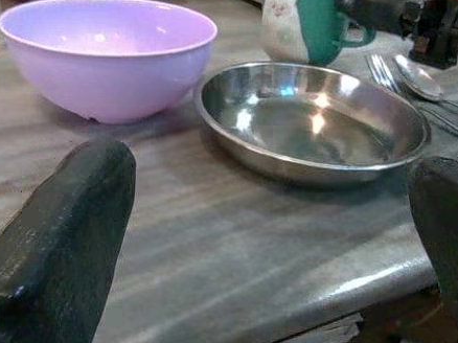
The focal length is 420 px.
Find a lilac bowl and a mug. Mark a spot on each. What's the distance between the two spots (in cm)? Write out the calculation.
Lilac bowl: at (112, 59), depth: about 23.4 cm
Mug: at (303, 29), depth: about 34.8 cm
Gap in the image plane: about 13.0 cm
Depth gap = 34.8 - 23.4 = 11.4 cm
Distance = sqrt(gap in the image plane^2 + depth gap^2) = sqrt(13.0^2 + 11.4^2) = 17.3 cm
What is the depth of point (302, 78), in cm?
33.5
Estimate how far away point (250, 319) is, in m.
0.169
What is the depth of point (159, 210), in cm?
21.7
